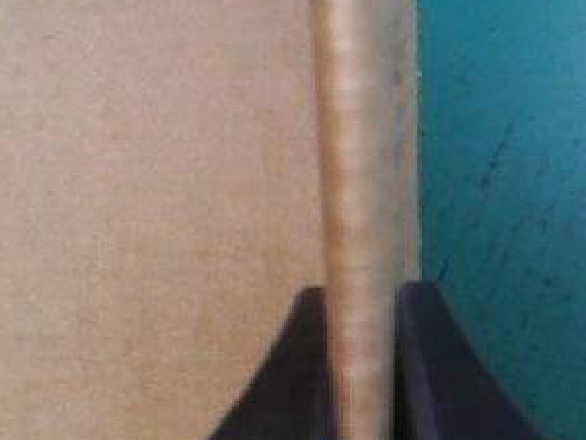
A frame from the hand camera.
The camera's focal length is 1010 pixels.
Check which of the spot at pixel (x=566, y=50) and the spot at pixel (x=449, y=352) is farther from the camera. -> the spot at pixel (x=566, y=50)
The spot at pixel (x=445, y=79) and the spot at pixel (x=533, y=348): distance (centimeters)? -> 10.4 cm
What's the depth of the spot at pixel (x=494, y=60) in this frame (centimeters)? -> 36.8 cm
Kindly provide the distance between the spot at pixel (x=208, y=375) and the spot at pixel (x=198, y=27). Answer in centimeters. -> 6.6 cm
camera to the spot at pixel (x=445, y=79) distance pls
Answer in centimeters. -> 37.6 cm
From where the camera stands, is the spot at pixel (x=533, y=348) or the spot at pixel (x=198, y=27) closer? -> the spot at pixel (x=198, y=27)
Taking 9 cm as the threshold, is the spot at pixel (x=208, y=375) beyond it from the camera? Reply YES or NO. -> YES
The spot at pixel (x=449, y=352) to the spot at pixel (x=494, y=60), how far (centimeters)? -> 28.1 cm
